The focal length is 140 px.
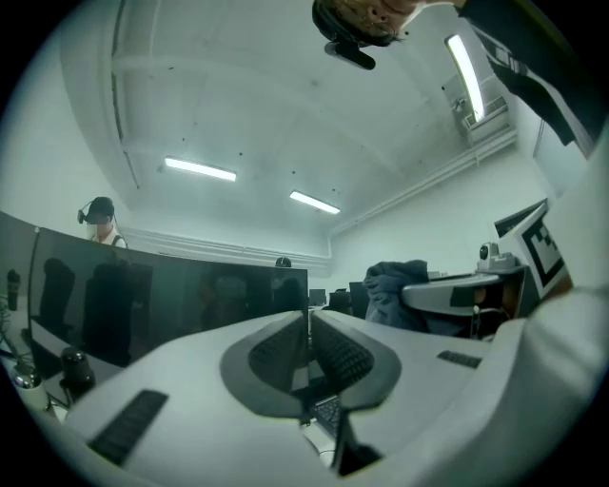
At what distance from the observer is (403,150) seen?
2.135 metres

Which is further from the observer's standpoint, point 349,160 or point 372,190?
point 372,190

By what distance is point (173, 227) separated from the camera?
233.8 cm

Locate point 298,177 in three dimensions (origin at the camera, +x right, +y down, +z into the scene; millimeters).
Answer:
(-159, -1377, 2875)

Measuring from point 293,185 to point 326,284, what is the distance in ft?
9.515

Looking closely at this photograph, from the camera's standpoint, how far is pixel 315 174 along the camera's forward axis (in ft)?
9.243

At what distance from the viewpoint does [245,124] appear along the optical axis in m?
1.751

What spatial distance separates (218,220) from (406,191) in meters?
4.063

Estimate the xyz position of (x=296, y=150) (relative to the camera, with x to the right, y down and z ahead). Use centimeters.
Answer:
(-16.8, -163.0, 229.2)

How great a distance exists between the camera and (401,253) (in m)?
2.623

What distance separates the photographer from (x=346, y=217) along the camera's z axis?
3.970m

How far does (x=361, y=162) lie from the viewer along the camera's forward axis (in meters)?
2.499

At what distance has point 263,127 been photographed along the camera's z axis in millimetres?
1854

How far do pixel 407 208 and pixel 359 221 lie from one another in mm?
1217

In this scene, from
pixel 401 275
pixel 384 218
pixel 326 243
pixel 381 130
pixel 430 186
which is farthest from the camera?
pixel 326 243

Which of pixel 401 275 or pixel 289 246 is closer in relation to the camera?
pixel 401 275

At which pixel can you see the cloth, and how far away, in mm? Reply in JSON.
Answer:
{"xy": [390, 291], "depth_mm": 140}

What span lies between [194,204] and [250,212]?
128.7cm
